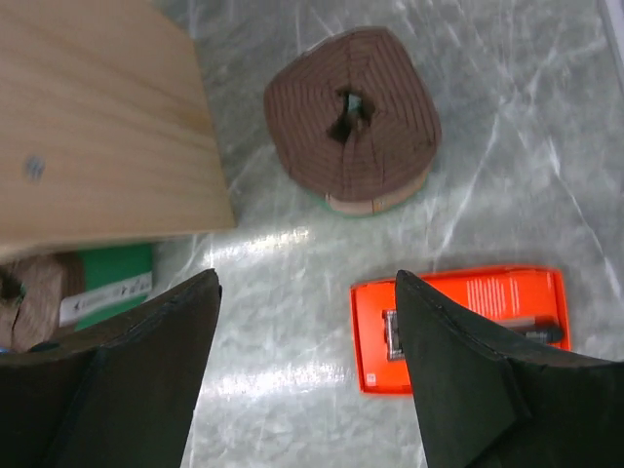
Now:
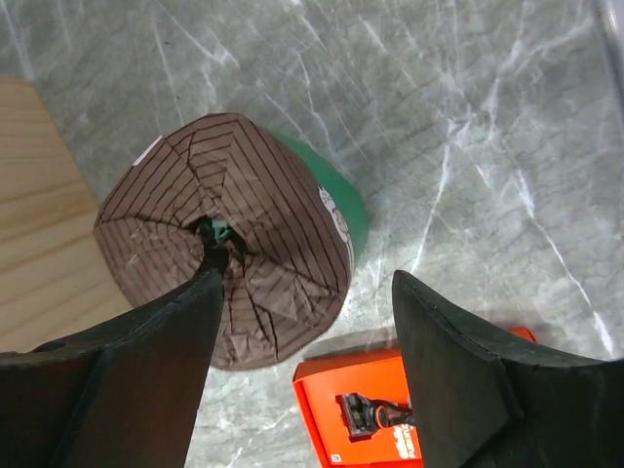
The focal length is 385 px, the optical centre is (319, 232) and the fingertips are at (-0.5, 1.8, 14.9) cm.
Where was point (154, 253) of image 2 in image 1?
[308, 107]
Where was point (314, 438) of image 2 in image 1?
[356, 350]
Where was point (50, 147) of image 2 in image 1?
[196, 83]
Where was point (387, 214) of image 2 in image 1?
[445, 162]
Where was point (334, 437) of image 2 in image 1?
[373, 354]
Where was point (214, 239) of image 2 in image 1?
[348, 108]
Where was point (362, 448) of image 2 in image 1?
[397, 368]
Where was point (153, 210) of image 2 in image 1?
[314, 78]
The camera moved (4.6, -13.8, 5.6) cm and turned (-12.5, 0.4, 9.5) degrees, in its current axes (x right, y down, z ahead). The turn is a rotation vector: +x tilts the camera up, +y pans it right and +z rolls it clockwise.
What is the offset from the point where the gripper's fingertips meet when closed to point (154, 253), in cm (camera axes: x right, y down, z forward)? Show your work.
Match in image 1: (308, 107)
Lens distortion: small
Without the rotation = (308, 107) rotated by (12.5, -0.4, -9.5) degrees = (274, 10)
Shift in y = 10 - 253 = -243 px
Pixels from centre = 10 - 232 = -222 px
Depth = (focal length * move down - pixels from centre * move ahead) / shift = (385 * (-13.8) - (-222) * 5.6) / (-243) = (-5313 - (-1243.2)) / (-243) = -4069.8 / (-243) = 16.7 cm
Right of the camera = (x - centre x) * depth / focal length = (154 - 319) * 16.7 / 385 = -7.2 cm
Down from the camera = (y - centre y) * depth / focal length = (253 - 232) * 16.7 / 385 = 0.9 cm
Offset = (right, down, depth) - fingertips = (-7.2, 0.9, 16.7) - (-0.5, 1.8, 14.9) = (-6.7, -0.9, 1.8) cm
Between the fingers? no
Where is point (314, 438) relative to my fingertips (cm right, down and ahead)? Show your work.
Match in image 1: (356, 350)
Lens distortion: small
Without the rotation = (356, 350) rotated by (12.5, -0.4, -9.5) degrees = (363, 256)
Shift in y = 256 - 438 = -182 px
Pixels from centre = 256 - 232 = 24 px
Depth = (focal length * move down - pixels from centre * move ahead) / shift = (385 * (-13.8) - 24 * 5.6) / (-182) = (-5313 - 134.4) / (-182) = -5447.4 / (-182) = 29.9 cm
Right of the camera ~ -0.4 cm
Down from the camera ~ 16.2 cm
Offset = (right, down, depth) - fingertips = (-0.4, 16.2, 29.9) - (-0.5, 1.8, 14.9) = (0.1, 14.4, 15.0) cm
Between the fingers? no
